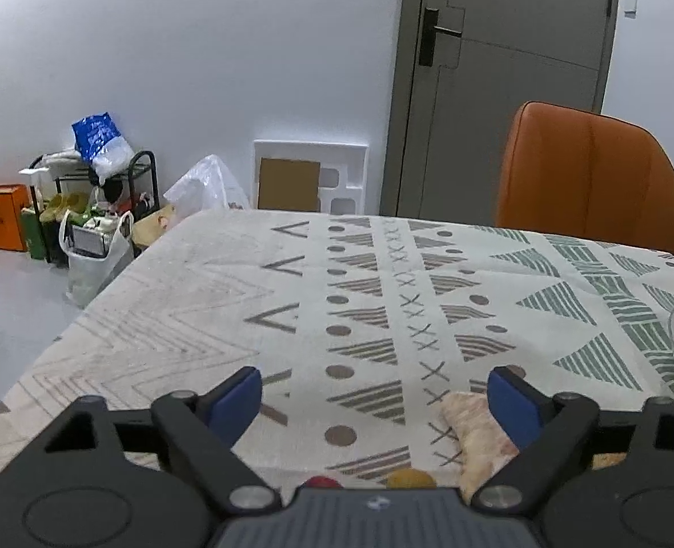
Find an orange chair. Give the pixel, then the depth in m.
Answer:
[590,176], 0.714 m

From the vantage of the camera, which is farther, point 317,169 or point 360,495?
point 317,169

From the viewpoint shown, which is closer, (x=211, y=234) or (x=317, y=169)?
(x=211, y=234)

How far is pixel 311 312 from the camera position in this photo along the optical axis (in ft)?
1.096

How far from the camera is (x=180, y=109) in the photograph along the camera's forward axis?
62.27 inches

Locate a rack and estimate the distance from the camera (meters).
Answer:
(149, 178), 1.704 meters

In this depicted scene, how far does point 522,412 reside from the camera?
0.351ft

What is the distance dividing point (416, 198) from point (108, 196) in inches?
51.78

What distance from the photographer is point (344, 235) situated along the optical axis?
18.24 inches

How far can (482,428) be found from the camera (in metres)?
0.223

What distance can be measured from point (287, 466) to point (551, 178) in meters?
0.680

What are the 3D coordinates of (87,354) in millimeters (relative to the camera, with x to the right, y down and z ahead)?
(-186, 58, 272)

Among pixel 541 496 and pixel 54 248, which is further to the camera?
pixel 54 248

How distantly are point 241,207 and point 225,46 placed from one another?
65.1 cm

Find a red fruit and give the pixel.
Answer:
(320, 482)

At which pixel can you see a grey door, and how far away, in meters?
(502, 51), 1.378 meters

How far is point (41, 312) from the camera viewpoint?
146.0cm

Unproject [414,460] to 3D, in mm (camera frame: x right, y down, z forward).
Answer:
(42, 105, 220)

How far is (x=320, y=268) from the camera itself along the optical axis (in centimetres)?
39.9

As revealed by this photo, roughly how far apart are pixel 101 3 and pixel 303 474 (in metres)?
1.987

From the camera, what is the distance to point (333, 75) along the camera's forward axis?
149.4 cm
